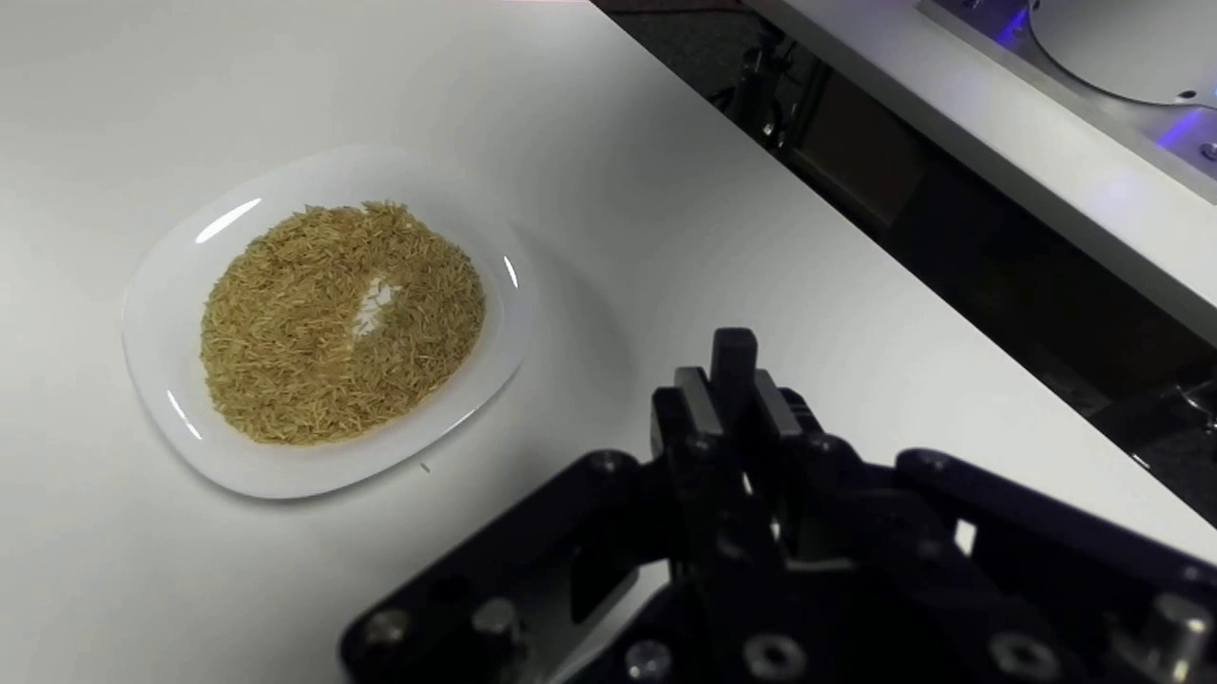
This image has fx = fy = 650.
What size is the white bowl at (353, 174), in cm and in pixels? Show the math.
Actual size ≈ 21.5 cm
Opposite edges: (150, 413), (507, 225)
Apparent size = √((507 − 150)² + (413 − 225)²) = 403 px
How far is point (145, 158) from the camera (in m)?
0.453
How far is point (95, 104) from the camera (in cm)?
47.6
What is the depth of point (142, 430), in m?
0.356
